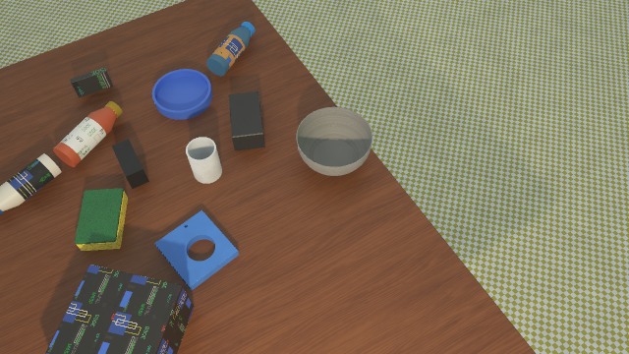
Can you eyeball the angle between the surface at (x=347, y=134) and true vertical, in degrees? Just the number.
43
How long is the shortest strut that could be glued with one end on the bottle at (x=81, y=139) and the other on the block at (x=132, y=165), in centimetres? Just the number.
4
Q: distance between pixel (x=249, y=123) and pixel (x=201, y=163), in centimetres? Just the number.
12
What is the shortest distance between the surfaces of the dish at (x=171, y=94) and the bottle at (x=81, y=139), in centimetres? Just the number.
6
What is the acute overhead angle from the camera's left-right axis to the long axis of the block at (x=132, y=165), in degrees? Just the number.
60
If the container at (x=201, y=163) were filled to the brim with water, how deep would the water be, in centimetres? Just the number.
6
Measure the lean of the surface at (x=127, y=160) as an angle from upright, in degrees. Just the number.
90
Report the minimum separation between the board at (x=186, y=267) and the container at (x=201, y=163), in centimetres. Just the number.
6
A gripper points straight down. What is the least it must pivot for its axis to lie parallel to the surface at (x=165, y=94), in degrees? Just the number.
90
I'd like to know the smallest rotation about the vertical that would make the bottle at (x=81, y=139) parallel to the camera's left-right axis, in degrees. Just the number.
59
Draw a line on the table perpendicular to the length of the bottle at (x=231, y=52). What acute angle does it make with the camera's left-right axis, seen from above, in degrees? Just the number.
28
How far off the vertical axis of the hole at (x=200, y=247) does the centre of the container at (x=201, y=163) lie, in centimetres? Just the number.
15
